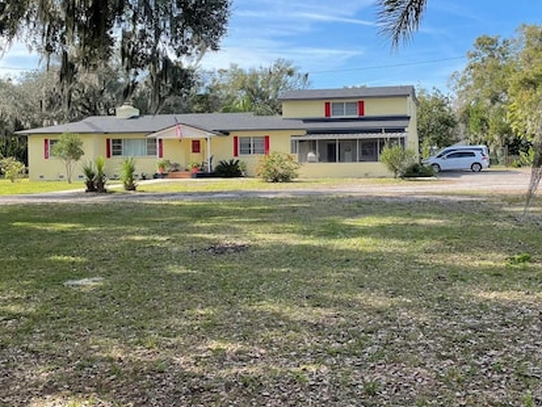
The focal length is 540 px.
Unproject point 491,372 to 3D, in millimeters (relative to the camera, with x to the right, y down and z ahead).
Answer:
(1369, 1044, 3290)

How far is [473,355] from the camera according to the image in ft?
11.7

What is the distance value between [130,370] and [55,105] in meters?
19.7

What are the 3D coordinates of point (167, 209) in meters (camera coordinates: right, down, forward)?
(-2.60, 0.13, 13.84)

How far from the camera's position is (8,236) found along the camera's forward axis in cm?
968

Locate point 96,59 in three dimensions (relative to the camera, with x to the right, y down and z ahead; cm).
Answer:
(-372, -309, 1164)

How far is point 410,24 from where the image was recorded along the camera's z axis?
429cm

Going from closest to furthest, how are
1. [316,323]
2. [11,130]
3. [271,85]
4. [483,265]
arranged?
[316,323], [483,265], [11,130], [271,85]

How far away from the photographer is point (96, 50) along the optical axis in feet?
36.7

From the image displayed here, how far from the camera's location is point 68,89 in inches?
486

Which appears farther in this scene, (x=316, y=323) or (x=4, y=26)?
(x=4, y=26)

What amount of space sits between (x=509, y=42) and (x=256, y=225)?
38.2 metres

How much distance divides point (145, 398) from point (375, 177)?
79.4ft

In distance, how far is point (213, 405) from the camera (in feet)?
10.0

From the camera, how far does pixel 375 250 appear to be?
7.44 meters

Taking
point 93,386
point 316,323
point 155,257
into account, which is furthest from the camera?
point 155,257

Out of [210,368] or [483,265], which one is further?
[483,265]

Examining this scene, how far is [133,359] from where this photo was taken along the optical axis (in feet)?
12.4

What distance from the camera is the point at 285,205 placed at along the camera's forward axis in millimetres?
13959

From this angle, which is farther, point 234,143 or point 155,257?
point 234,143

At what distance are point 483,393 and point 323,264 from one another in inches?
143

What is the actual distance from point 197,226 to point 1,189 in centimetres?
1605

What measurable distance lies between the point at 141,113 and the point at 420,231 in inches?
1337
